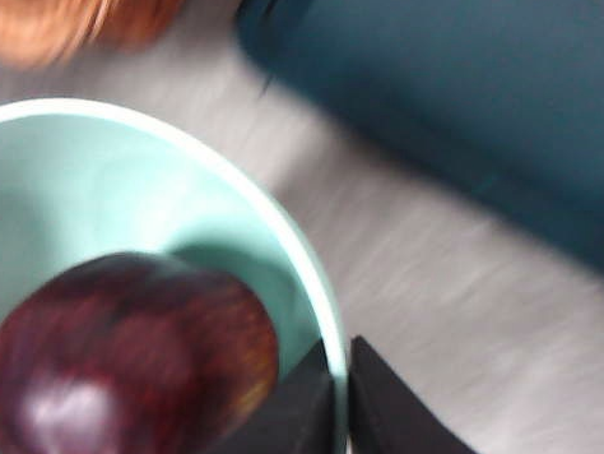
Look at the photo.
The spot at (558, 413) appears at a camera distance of 0.189 m.
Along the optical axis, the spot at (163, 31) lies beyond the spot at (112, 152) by 0.127 m.
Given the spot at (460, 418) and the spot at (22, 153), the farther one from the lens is the spot at (460, 418).
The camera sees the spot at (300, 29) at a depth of 0.241 m.
